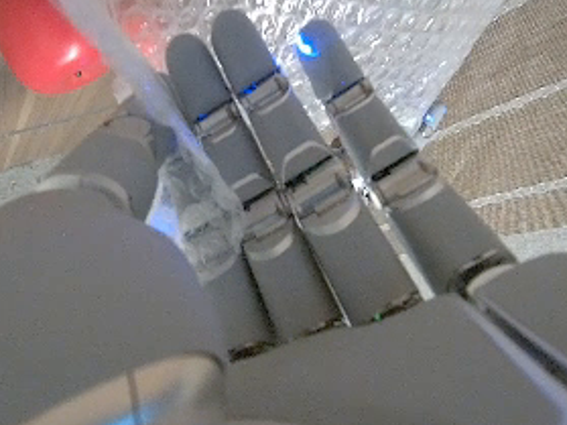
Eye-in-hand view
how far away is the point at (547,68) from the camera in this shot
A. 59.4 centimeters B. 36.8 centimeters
A.
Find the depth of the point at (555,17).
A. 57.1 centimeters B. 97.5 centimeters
A.
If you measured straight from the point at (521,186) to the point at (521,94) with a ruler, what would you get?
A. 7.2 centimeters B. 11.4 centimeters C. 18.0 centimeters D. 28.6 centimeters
B.
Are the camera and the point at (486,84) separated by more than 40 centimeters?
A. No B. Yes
B.
